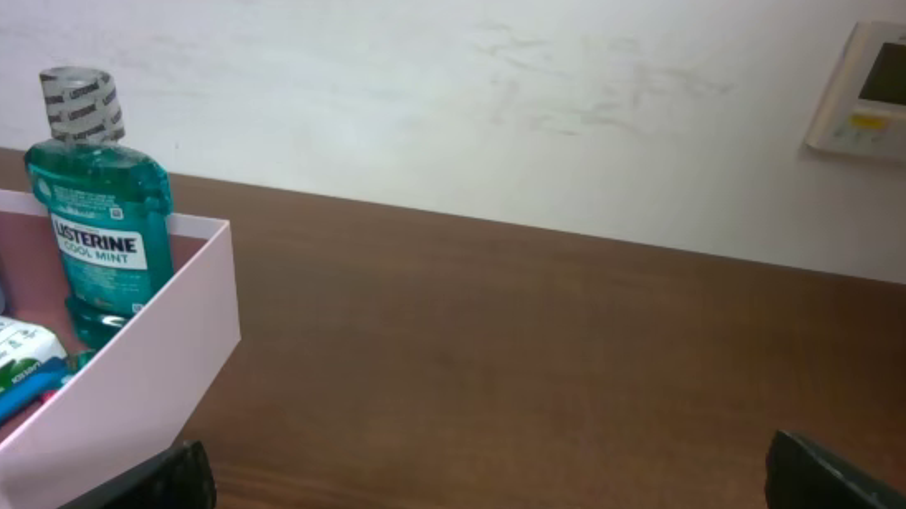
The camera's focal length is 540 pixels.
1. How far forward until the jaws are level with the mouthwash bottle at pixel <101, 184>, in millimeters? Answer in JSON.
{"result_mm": 204}
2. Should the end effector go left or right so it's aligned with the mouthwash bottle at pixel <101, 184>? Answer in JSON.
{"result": "left"}
